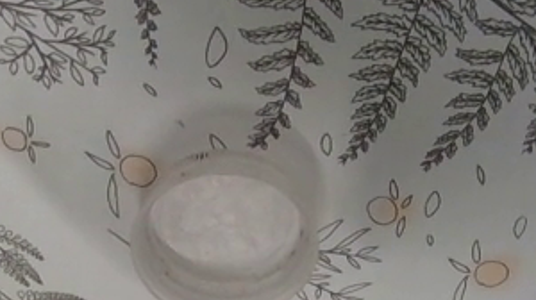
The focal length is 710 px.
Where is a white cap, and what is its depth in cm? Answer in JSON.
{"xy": [224, 225], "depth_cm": 16.6}
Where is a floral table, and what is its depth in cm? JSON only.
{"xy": [477, 38], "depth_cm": 13.6}
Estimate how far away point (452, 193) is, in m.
0.157
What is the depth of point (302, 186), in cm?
15.8
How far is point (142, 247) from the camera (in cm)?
17.1
